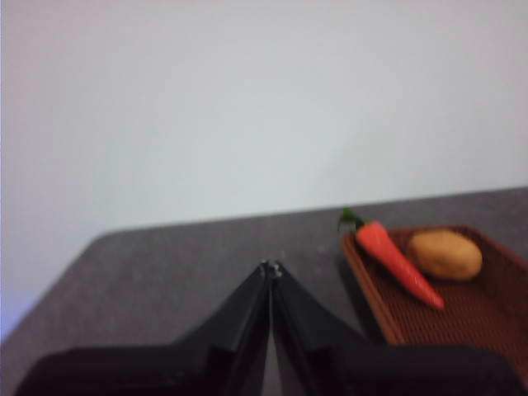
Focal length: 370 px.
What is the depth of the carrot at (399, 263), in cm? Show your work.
True span: about 17.8 cm
Edge pixels: (344, 208), (443, 307)
Span in the image = sqrt((443 - 344)^2 + (307 - 208)^2) = 140 px
Distance from the camera = focal length * true span / span in the image = 370 * 17.8 / 140 = 47.0 cm
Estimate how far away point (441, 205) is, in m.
0.787
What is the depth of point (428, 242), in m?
0.490
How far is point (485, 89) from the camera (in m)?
0.767
